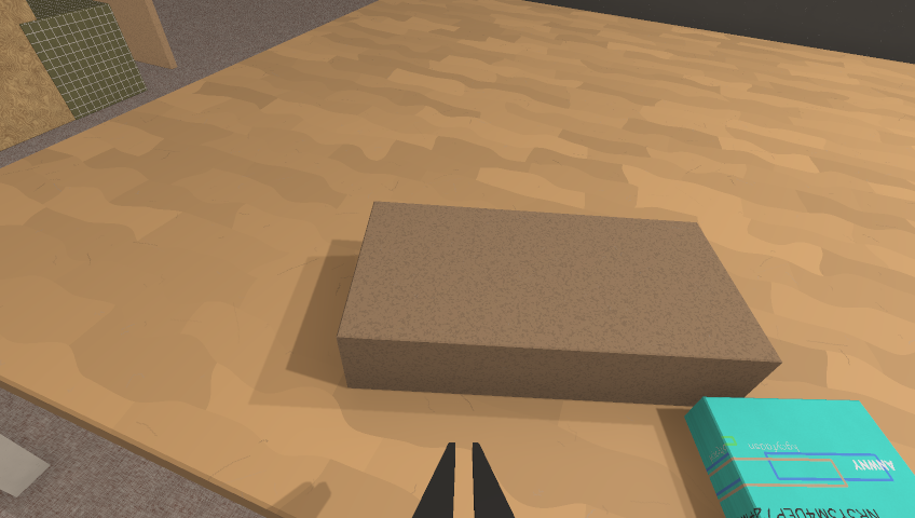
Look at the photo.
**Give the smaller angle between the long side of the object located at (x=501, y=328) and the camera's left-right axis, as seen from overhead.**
1 degree

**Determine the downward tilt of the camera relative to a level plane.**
44 degrees

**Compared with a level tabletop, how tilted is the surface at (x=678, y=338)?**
0 degrees

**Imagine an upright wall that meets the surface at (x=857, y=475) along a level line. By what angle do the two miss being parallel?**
90 degrees

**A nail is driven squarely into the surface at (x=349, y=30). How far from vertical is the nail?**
0 degrees

